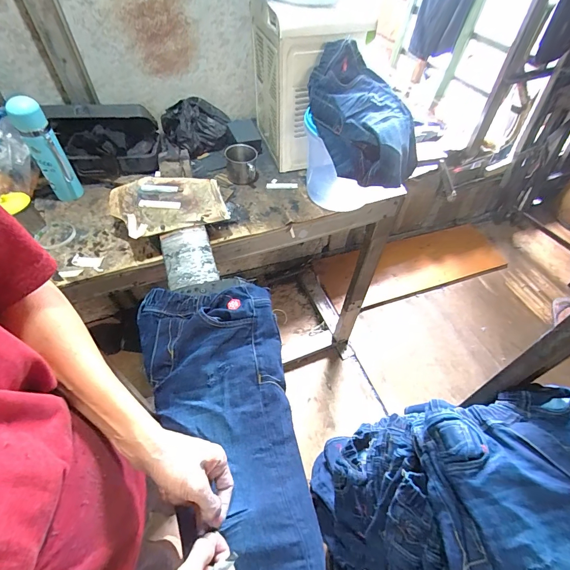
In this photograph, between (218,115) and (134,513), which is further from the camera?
(218,115)

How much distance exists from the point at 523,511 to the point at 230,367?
18.05 inches

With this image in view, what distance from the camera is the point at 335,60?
691mm

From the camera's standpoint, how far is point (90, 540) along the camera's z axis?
0.314 meters

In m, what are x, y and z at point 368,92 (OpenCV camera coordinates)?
(0.173, -0.398, 0.694)

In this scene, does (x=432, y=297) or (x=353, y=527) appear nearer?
(x=353, y=527)

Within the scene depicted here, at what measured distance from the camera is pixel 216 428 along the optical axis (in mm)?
475

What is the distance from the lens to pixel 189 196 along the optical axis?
2.511ft

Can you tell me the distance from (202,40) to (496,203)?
186.7 centimetres

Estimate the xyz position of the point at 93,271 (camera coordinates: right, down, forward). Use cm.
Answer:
(-40.5, -2.9, 71.1)

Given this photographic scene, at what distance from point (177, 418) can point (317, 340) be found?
3.568 feet

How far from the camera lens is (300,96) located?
765 mm

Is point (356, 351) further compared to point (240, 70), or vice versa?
point (356, 351)

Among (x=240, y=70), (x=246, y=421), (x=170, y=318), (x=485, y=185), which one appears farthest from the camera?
(x=485, y=185)

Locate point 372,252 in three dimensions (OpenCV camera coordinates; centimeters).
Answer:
(28.7, -10.5, 109.9)

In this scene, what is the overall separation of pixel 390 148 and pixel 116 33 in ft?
2.567

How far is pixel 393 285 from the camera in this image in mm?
1705

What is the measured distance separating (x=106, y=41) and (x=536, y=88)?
74.09 inches

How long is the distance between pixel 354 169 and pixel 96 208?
2.045 feet

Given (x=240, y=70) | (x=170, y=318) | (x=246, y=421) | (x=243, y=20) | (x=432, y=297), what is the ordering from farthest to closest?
(x=432, y=297), (x=240, y=70), (x=243, y=20), (x=170, y=318), (x=246, y=421)

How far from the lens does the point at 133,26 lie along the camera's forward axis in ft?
2.882

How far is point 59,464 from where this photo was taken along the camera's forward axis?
0.267m

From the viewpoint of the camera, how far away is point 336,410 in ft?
4.530
